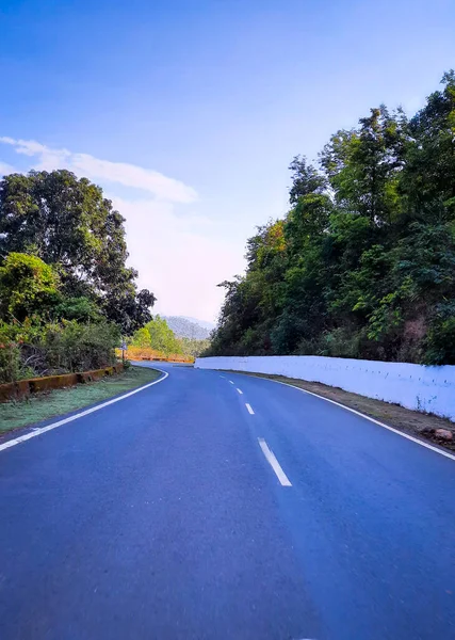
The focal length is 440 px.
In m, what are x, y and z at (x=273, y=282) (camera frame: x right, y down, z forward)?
(4.80, -3.97, 45.62)

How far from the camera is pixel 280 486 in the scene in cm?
507

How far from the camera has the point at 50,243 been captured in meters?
30.8

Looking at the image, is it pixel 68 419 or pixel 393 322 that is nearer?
pixel 68 419

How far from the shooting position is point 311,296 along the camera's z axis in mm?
35344

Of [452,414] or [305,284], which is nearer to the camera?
[452,414]

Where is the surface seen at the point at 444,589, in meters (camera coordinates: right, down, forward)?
(1.51, 1.87, 3.02)

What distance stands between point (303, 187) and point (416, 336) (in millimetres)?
26938

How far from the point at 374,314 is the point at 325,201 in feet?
53.6

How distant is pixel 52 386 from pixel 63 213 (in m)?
19.7

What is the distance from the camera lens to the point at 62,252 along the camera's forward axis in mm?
30984

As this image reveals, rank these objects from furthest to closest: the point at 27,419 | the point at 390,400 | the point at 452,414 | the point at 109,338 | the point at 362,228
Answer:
the point at 362,228
the point at 109,338
the point at 390,400
the point at 452,414
the point at 27,419

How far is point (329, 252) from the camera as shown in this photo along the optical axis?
30875 millimetres

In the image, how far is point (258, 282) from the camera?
4866 centimetres

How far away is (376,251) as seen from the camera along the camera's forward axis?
25594 mm

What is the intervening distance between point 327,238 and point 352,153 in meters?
5.76

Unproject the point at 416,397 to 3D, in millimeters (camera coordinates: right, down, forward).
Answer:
(5434, 2226, 12539)

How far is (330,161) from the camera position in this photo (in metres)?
39.1

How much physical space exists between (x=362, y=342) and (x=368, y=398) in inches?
256

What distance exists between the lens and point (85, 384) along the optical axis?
17172 mm

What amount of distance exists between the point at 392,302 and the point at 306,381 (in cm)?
728

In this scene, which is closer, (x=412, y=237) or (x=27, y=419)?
(x=27, y=419)

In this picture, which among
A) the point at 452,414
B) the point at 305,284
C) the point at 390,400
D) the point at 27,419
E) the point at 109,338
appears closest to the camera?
the point at 27,419
